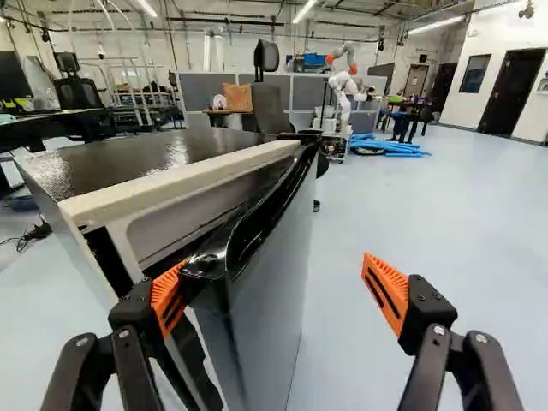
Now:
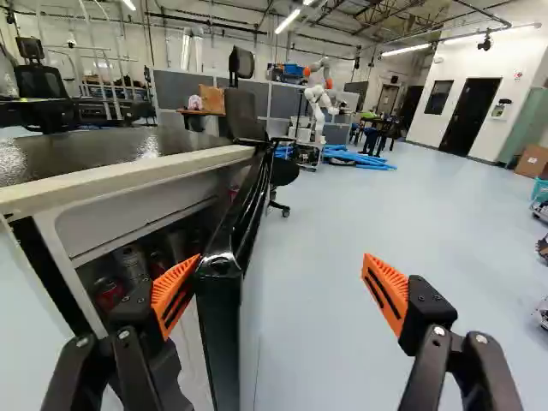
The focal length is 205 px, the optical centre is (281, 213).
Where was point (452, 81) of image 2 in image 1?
[489, 55]
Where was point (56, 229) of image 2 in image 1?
[127, 237]
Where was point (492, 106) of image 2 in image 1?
[538, 80]
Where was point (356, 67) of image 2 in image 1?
[380, 49]
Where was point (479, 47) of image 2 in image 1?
[521, 15]
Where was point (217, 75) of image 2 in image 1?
[239, 73]
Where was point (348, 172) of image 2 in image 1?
[377, 162]
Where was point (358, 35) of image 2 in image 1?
[381, 15]
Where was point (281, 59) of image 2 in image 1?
[300, 49]
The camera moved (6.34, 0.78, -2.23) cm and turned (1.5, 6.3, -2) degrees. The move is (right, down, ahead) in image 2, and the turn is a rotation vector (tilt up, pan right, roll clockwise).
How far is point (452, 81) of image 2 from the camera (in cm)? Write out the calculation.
In image 1: (489, 55)
Lens distortion: too large to triangulate
Depth by eye ≈ 591.5 cm
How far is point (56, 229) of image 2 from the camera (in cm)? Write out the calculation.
In image 1: (127, 237)
Lens distortion: too large to triangulate
Depth by eye ≈ 23.9 cm
